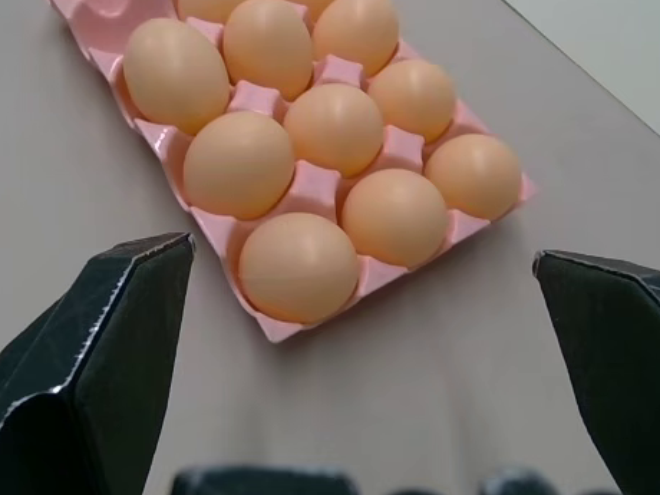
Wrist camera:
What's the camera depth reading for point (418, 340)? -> Depth: 8.7 inches.
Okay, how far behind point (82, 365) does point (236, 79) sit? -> Estimated 7.2 inches.
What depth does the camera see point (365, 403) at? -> It's roughly 8.0 inches from the lens.
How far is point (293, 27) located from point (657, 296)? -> 8.1 inches or so.
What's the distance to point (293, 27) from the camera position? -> I'd estimate 9.5 inches.
